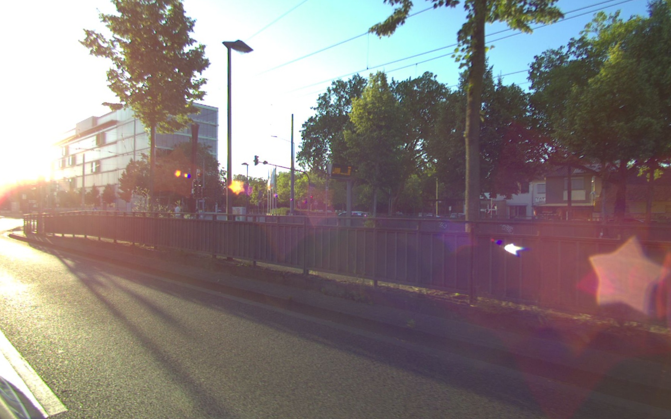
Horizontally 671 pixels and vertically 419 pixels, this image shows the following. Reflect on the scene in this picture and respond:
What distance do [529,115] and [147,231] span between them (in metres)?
30.9

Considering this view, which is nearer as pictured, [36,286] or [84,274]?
[36,286]

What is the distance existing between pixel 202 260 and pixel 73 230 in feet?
31.5

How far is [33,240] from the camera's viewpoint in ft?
53.4

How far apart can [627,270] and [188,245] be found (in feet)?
26.6

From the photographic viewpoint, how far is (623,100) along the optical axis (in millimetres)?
13065

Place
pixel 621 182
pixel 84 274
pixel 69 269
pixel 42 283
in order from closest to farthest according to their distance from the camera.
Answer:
1. pixel 42 283
2. pixel 84 274
3. pixel 69 269
4. pixel 621 182

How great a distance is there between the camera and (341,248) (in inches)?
239

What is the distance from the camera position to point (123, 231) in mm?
11727

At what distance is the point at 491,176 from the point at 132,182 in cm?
6669

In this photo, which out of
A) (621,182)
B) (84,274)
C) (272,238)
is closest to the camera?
(272,238)

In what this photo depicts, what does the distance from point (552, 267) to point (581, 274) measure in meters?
0.26

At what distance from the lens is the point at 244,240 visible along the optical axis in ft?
25.1

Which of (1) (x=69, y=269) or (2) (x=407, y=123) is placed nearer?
(1) (x=69, y=269)

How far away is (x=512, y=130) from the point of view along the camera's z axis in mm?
27194

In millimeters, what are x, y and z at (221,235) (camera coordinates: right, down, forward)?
(-2372, 524, 8260)

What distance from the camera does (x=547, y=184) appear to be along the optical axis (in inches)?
1996

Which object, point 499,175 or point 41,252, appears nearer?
point 41,252

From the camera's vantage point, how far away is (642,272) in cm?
363

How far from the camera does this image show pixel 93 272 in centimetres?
915

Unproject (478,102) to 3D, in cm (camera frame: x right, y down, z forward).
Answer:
(181, -132, 505)

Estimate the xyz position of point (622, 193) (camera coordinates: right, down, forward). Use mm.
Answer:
(22833, -1256, 31663)

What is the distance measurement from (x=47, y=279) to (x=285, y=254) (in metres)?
5.35
